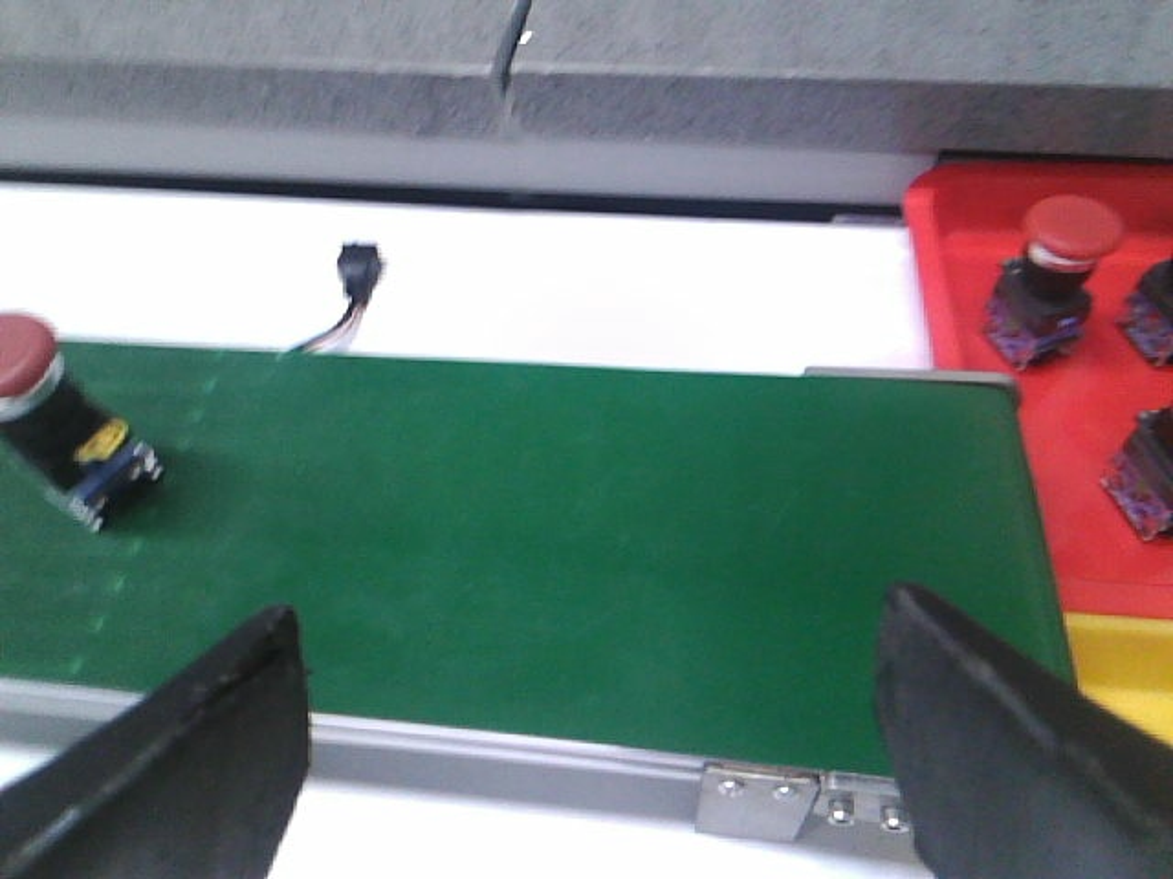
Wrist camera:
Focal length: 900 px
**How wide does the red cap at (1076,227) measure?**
3.5 centimetres

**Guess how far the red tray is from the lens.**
41.2 centimetres

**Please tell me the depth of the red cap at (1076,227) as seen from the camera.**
37.3 centimetres

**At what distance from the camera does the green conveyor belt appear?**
30.0 centimetres

